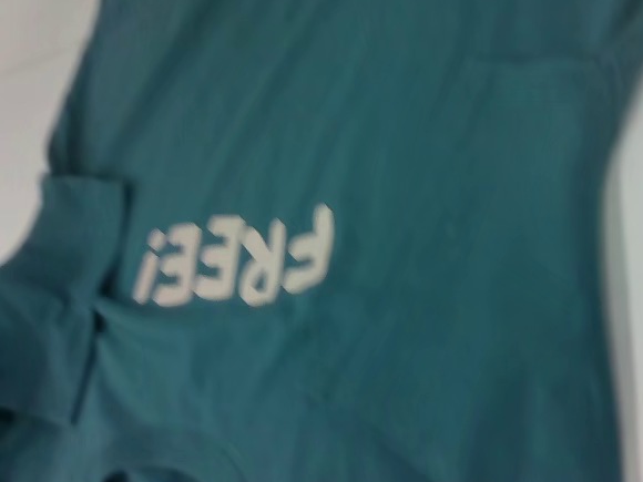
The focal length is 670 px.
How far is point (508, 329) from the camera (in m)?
0.294
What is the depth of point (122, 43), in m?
0.598
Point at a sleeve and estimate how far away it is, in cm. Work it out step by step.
Location: (52, 279)
Endpoints: (19, 413), (79, 178)
Size in the image = √((79 − 19)² + (413 − 178)²) = 243 px
Actual size ≈ 18.5 cm
Depth = focal length × actual size ÷ size in the image = 670 × 18.5 ÷ 243 = 51.0 cm
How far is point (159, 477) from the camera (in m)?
0.398
